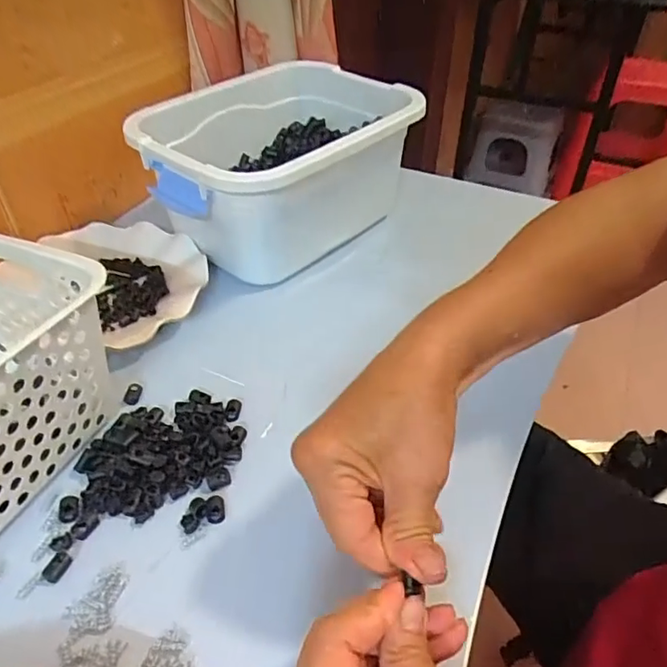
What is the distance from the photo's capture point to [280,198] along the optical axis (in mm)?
450

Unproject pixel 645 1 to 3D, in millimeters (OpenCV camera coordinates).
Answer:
(722, -768, 1293)

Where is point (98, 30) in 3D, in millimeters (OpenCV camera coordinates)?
(-234, -301, 557)

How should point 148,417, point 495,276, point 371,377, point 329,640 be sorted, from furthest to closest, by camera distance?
point 148,417 → point 495,276 → point 371,377 → point 329,640

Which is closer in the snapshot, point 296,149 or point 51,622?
point 51,622

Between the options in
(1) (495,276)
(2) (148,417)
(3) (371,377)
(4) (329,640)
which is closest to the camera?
(4) (329,640)

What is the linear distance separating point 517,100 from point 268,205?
136.8 cm

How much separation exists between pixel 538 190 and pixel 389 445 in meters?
2.121

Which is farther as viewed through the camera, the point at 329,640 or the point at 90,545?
the point at 90,545

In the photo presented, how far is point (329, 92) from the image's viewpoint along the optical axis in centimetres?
61.0

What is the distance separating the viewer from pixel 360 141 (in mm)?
470

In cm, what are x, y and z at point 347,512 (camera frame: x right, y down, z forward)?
(0.6, 8.1, 25.4)

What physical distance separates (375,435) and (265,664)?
0.425 ft

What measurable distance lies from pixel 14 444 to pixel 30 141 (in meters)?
0.309

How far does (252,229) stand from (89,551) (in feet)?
0.925

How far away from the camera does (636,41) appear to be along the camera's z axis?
1418mm

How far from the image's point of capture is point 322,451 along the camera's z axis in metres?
0.253

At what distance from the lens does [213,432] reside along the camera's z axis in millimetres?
373

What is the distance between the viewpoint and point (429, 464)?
0.255 metres

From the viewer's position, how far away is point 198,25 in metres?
0.597

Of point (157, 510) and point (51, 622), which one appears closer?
point (51, 622)

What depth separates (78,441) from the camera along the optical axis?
365 mm

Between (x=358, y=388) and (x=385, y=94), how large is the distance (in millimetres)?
403
